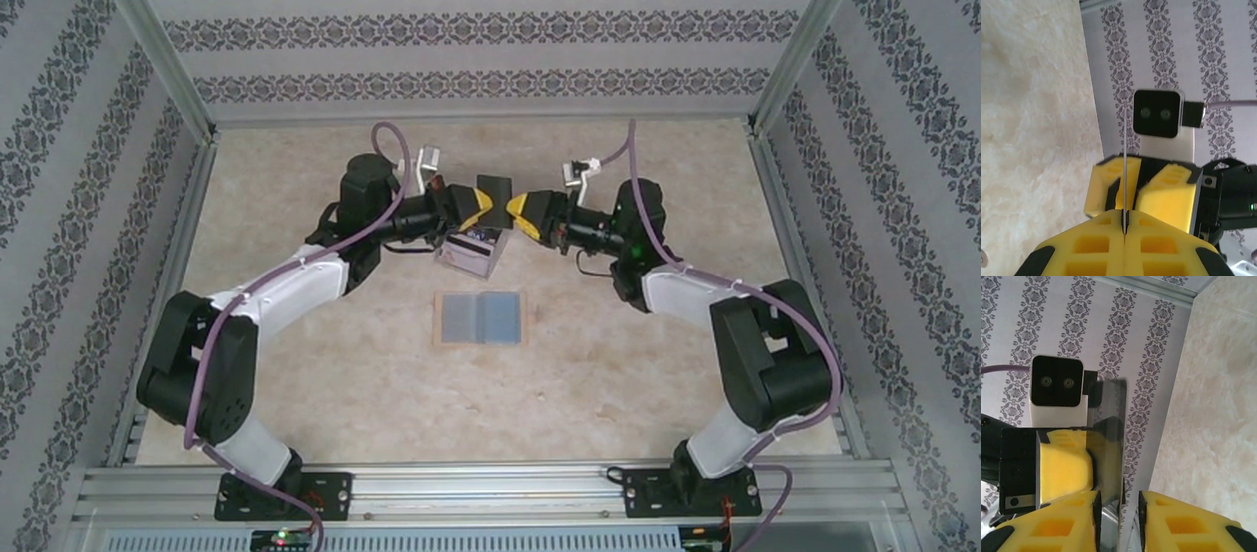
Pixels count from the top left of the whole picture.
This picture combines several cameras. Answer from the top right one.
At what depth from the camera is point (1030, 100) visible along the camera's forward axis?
397mm

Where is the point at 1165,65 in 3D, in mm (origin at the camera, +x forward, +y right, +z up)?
(662, 136, 212)

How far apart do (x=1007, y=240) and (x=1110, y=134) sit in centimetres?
46.6

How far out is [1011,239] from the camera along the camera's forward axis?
0.32m

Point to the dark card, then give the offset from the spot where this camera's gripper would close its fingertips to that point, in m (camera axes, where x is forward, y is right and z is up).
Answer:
(1157,114), offset (0.104, 0.031, 0.056)

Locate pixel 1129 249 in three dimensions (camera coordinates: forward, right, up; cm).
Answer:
(6.3, 0.3, -3.1)

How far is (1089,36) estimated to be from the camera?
2.367ft

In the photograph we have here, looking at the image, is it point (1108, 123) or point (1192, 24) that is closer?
point (1192, 24)

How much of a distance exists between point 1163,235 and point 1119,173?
7.8 centimetres

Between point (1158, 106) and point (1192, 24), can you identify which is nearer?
point (1158, 106)

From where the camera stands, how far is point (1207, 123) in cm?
64.5

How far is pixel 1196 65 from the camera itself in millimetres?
636

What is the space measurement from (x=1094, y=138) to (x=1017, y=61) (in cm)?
30.2

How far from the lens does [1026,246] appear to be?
0.34m

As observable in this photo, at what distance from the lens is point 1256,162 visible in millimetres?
616

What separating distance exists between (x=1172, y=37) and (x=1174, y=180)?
0.61 metres

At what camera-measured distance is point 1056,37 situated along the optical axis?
50.4 cm

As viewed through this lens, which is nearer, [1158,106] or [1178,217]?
[1178,217]
